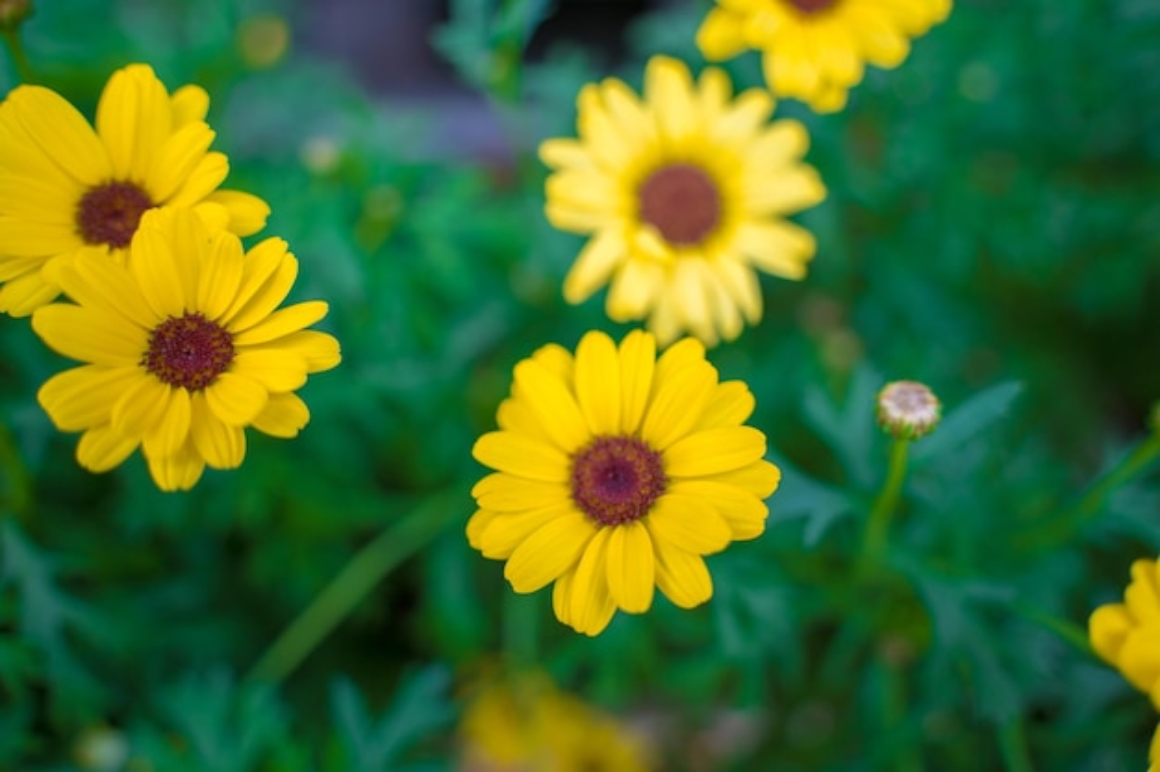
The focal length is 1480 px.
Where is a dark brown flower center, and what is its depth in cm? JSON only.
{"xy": [617, 480], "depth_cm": 25.0}
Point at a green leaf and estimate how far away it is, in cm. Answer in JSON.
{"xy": [968, 421], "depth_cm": 27.1}
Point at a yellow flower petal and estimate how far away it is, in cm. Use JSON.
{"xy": [134, 121], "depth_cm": 25.3}
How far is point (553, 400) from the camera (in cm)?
25.2
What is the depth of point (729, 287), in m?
0.31
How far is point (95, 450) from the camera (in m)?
0.24
